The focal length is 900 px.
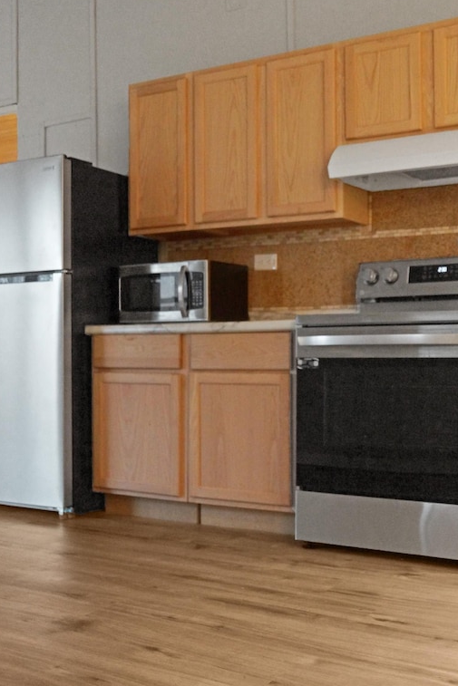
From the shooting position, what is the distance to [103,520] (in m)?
4.07

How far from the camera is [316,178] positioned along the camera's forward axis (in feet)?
12.7

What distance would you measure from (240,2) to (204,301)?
5.28 ft

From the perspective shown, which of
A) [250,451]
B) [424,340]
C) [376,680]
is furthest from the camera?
[250,451]

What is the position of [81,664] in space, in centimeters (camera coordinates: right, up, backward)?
(-35, -75, -211)

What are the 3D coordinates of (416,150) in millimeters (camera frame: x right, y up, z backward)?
(734, 752, -3506)

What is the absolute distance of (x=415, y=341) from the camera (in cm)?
316

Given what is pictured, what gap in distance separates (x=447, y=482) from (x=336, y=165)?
1.38m

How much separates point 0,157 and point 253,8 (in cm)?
389

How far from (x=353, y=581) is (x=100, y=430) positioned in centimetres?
169

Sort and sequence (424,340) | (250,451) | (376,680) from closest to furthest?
(376,680), (424,340), (250,451)

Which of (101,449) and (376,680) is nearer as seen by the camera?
(376,680)

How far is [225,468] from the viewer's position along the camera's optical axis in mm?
3779

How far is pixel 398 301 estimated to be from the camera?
392cm

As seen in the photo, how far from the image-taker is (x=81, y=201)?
4239mm

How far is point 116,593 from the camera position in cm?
275

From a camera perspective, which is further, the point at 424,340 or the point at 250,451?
the point at 250,451

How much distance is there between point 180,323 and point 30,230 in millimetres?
890

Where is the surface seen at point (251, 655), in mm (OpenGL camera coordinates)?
(55, -754, -2170)

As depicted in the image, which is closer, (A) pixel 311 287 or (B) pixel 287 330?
(B) pixel 287 330

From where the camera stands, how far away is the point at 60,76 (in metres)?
5.33

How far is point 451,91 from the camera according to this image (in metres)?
3.52

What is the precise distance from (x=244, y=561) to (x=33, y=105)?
3.40 metres
